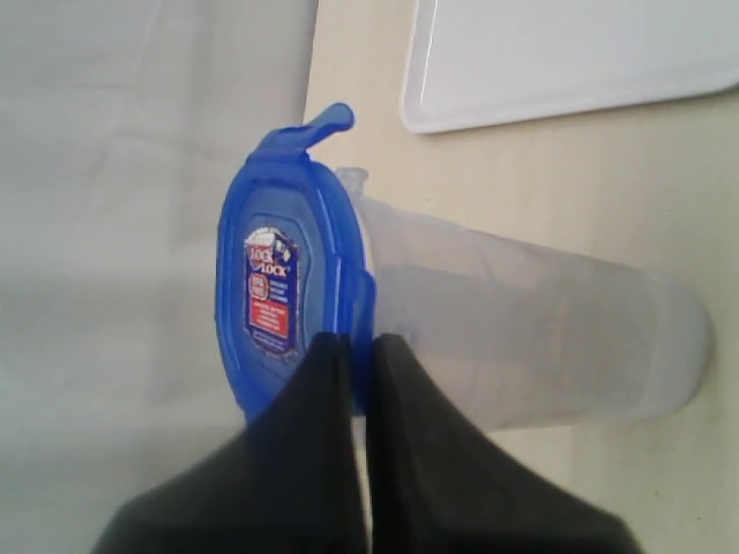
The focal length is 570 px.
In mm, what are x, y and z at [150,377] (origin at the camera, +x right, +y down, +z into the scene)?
(-207, 122, 547)

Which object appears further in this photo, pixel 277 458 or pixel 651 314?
pixel 651 314

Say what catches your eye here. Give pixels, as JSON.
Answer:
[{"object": "clear container", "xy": [531, 335]}, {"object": "blue lid", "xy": [283, 294]}]

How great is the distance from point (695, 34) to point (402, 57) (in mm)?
243

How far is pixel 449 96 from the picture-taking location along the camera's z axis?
0.394 m

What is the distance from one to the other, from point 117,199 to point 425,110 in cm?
30.1

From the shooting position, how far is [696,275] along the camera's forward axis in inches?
9.38

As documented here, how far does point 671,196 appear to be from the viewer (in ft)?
0.823

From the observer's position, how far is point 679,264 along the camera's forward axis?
245 millimetres

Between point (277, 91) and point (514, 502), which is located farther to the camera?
point (277, 91)

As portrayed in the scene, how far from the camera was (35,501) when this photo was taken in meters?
0.504

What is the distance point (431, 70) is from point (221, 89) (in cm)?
24.7

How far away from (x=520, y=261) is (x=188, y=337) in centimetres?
44.8

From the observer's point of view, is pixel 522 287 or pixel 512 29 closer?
pixel 522 287

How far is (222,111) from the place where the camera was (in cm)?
57.0

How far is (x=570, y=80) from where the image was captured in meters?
0.305

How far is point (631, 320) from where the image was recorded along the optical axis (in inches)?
8.19

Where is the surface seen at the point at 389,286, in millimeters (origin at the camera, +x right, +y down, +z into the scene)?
(6, 9, 145)
